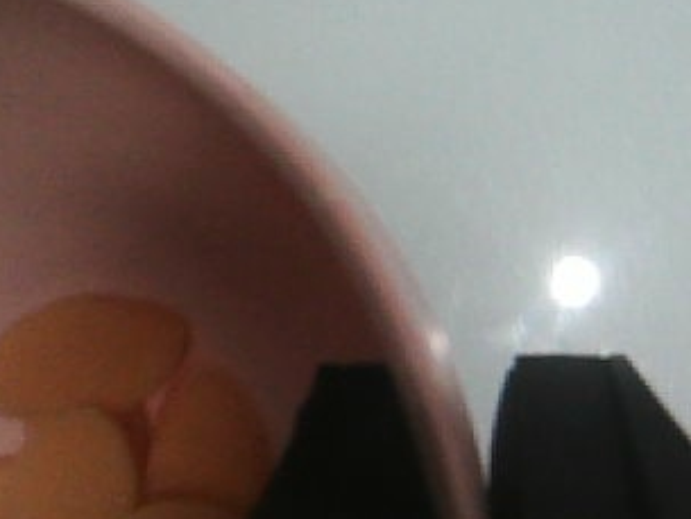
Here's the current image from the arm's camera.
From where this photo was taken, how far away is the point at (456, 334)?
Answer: 350 millimeters.
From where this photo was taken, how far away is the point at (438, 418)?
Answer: 103 millimeters.
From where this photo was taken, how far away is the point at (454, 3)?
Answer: 412 millimeters.
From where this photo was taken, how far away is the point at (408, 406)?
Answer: 105 millimeters.
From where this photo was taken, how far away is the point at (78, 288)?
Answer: 160 millimeters.
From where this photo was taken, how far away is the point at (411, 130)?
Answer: 387 millimeters.
